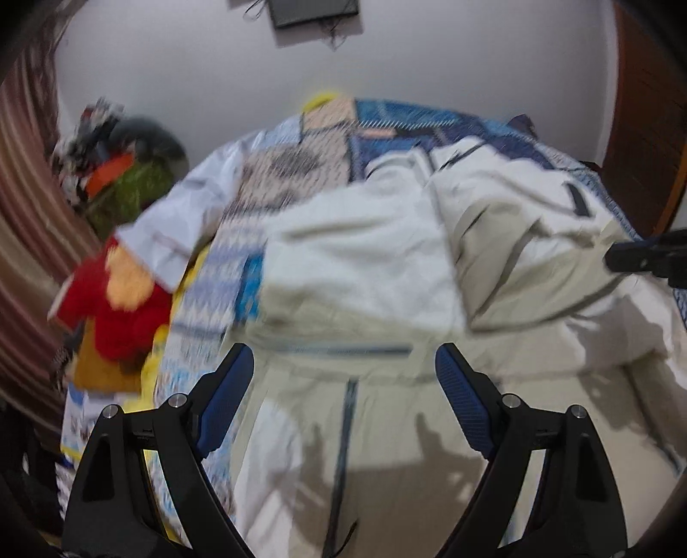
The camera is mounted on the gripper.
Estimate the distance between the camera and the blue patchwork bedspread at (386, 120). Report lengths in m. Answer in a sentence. In this image, the depth of the blue patchwork bedspread at (386, 120) is roughly 0.542 metres.
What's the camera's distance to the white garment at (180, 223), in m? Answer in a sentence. The white garment at (180, 223) sits 0.440 metres from the camera.
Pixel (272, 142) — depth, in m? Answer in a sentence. From where the picture was taken, pixel (272, 142) is about 0.551 metres away.
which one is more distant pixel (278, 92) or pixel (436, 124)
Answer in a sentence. Out of pixel (278, 92) and pixel (436, 124), the one further from the camera is pixel (278, 92).
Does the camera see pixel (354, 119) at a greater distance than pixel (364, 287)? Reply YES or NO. YES.
